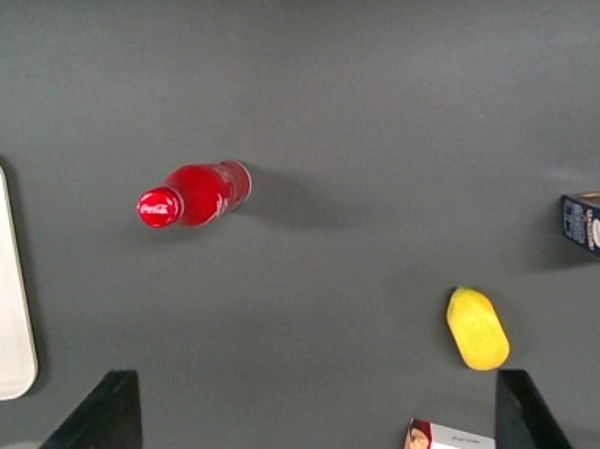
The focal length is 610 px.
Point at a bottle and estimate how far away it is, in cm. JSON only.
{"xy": [201, 192], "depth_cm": 47.3}
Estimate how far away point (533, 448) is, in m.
0.103
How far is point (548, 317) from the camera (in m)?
0.600
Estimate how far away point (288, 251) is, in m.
0.604
